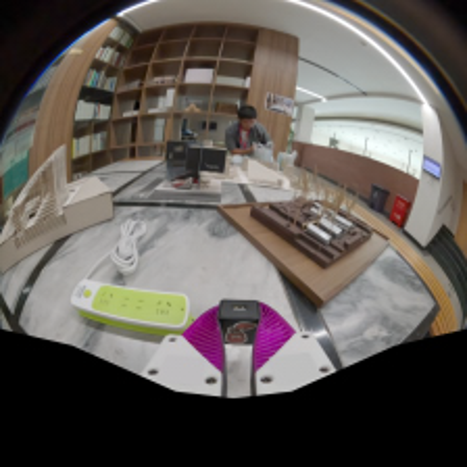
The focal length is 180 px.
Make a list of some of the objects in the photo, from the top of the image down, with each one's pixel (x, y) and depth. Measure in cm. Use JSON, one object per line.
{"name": "book", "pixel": [169, 96], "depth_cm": 203.1}
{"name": "black box", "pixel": [176, 149], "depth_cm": 77.2}
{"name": "black box", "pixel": [213, 159], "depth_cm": 67.3}
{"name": "white architectural model", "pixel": [253, 169], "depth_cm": 114.2}
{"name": "black trash bin", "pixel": [378, 197], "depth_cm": 325.5}
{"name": "brown architectural model", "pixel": [324, 234], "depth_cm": 45.0}
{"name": "wooden board", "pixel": [320, 284], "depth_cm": 33.7}
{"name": "green white power strip", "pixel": [165, 313], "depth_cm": 21.4}

